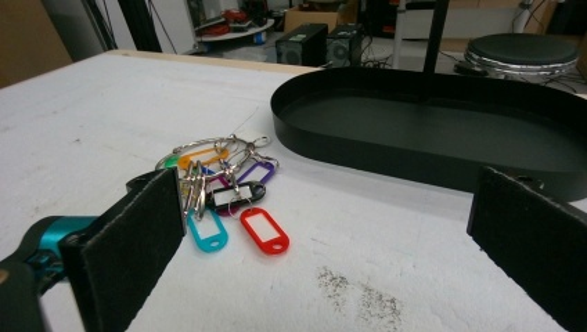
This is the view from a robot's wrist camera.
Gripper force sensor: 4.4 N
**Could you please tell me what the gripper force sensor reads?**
4.4 N

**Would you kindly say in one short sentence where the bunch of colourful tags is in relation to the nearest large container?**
The bunch of colourful tags is next to the black tray, on its left.

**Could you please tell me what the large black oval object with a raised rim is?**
A black tray

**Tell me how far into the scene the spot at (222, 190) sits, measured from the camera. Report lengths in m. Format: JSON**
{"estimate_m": 0.242}

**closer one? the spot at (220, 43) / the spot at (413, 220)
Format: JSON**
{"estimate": "spot at (413, 220)"}

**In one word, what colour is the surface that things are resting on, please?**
White

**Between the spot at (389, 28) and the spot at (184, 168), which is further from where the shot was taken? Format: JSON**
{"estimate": "spot at (389, 28)"}

